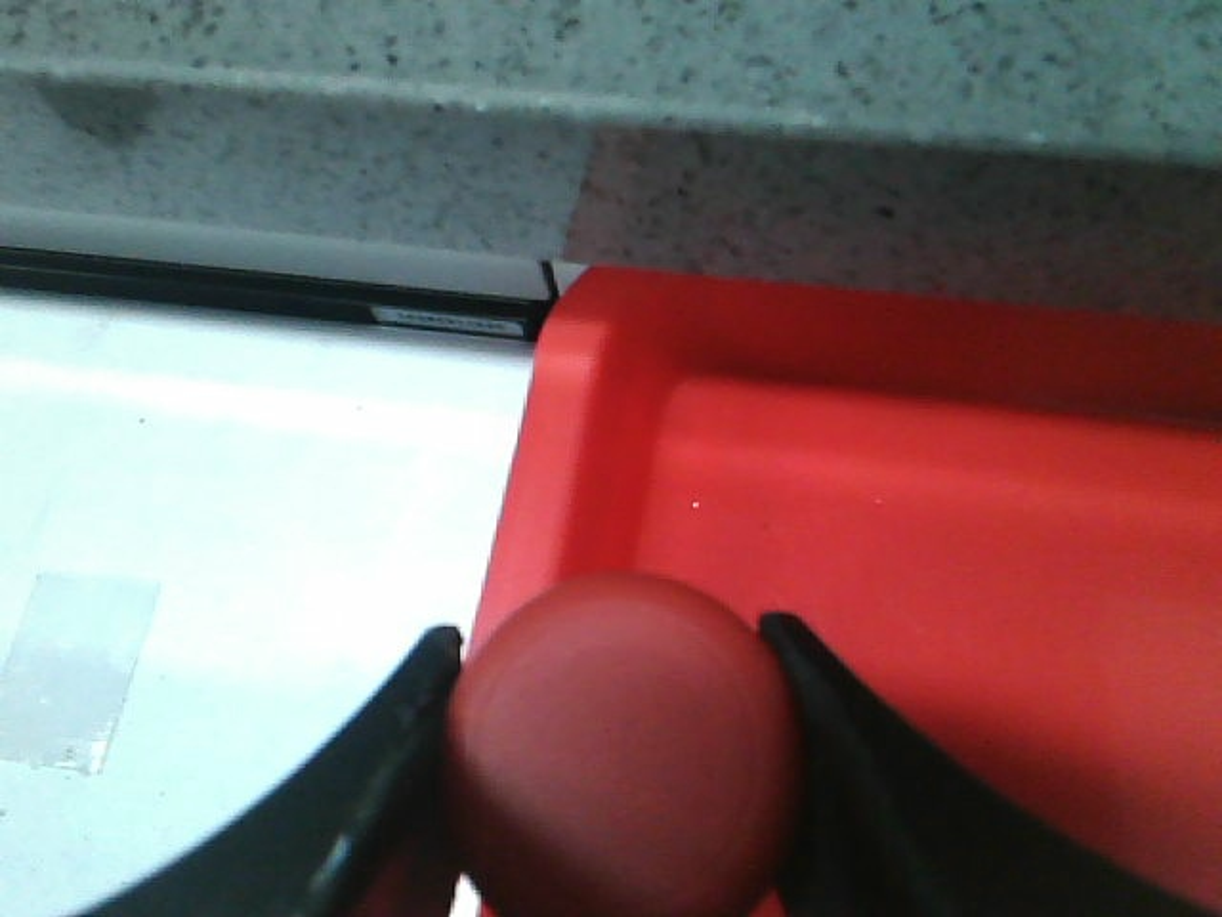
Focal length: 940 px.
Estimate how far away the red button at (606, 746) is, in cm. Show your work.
Real span ≈ 3.3 cm
Edges: (451, 746), (799, 746)
Span in the image = 799 − 451 = 348 px
Distance from the camera = focal length × real span / span in the image = 940 × 3.3 / 348 = 8.9 cm
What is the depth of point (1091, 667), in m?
0.183
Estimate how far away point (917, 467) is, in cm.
20.2
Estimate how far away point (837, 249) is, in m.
0.151
